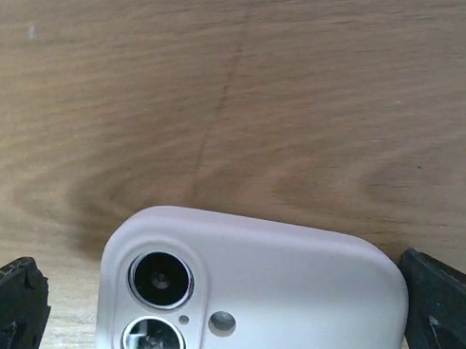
The phone case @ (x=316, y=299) on the left side of the tool?
Nope
